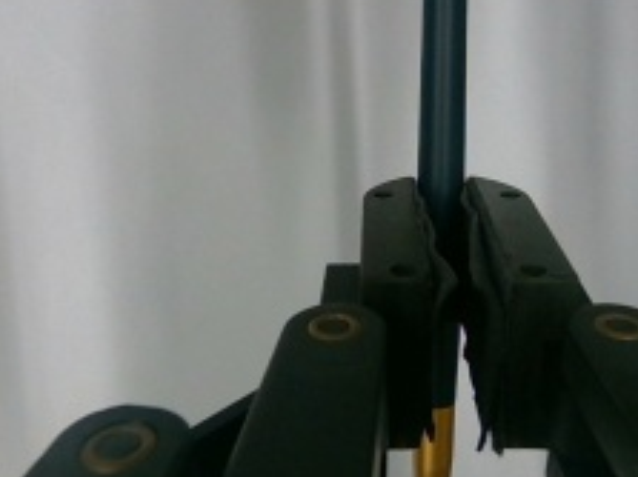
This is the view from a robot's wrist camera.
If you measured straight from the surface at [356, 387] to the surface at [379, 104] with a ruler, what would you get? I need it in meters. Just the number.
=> 0.127
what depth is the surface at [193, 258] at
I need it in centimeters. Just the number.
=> 19.2
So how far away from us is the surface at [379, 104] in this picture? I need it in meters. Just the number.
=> 0.179
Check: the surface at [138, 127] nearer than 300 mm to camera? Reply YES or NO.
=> YES
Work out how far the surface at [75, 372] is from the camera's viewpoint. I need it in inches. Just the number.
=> 7.9
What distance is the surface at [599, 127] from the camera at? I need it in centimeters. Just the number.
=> 16.7
